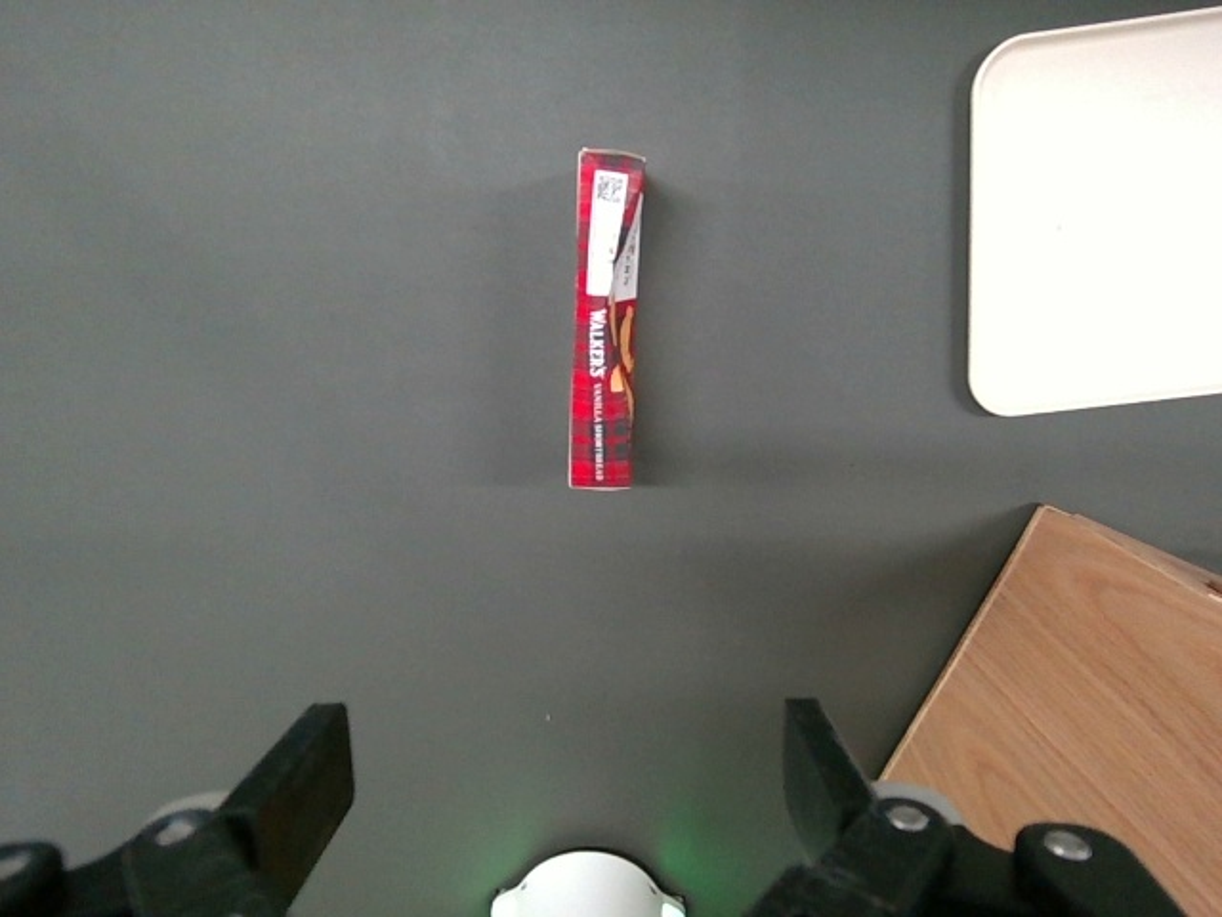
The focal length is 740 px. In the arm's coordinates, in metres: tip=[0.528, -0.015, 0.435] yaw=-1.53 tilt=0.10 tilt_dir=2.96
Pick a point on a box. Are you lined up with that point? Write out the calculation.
Box: at (608, 319)
Where the gripper would land: (605, 412)
Error right in the image ≈ 0.002 m
Error up in the image ≈ 0.061 m
Image right, in the arm's axes = (cos(yaw), sin(yaw)) = (cos(-1.53), sin(-1.53)) = (0.041, -0.999)
Image up, in the arm's axes = (-sin(yaw), cos(yaw)) = (0.999, 0.041)
Move = error right × image right + error up × image up = 0.002 × (0.041, -0.999) + 0.061 × (0.999, 0.041) = (0.061, 0.001) m
Goal = tip + move = (0.528, -0.015) + (0.061, 0.001) = (0.589, -0.014) m
Length of the move = √(0.061² + 0.001²) = 0.061 m
Lined up (within 0.02 m)? 0.061 ≥ 0.02, so no
